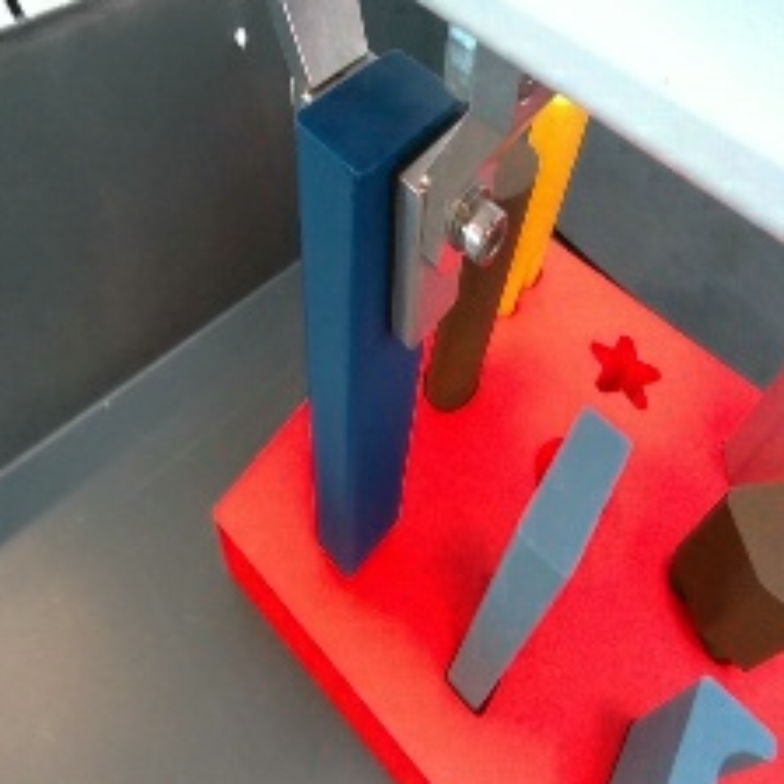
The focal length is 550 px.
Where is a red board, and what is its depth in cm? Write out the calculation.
Pixel: (383, 642)
Opposite edges: (375, 749), (724, 473)
Size in pixels = √((724 − 375)² + (749 − 473)²) = 445 px
Physical size ≈ 19.4 cm
Depth = focal length × physical size ÷ size in pixels = 550 × 19.4 ÷ 445 = 24.0 cm
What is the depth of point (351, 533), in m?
0.204
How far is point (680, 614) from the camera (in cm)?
23.2
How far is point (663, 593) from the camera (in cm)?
23.6
